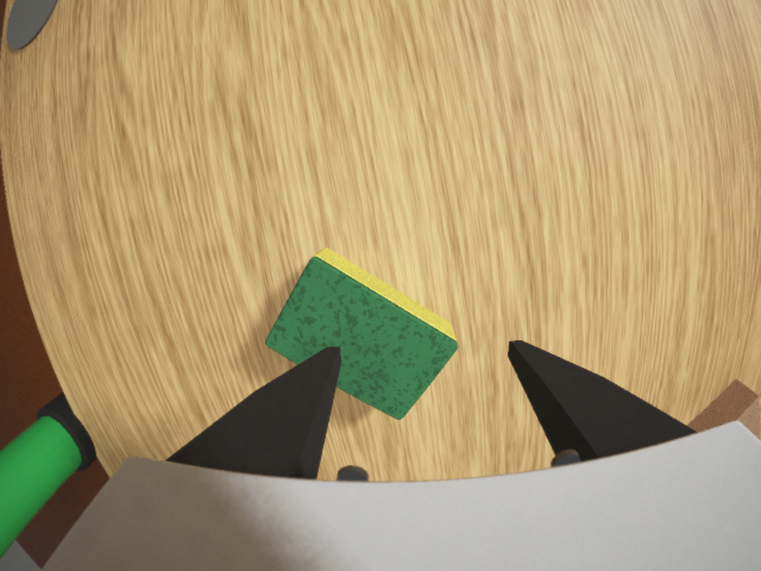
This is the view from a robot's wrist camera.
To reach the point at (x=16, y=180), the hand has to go left.
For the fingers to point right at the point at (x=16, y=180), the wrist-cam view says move up.
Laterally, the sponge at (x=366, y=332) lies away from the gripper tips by 26 millimeters to the left.
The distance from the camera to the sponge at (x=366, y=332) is 213 millimeters.
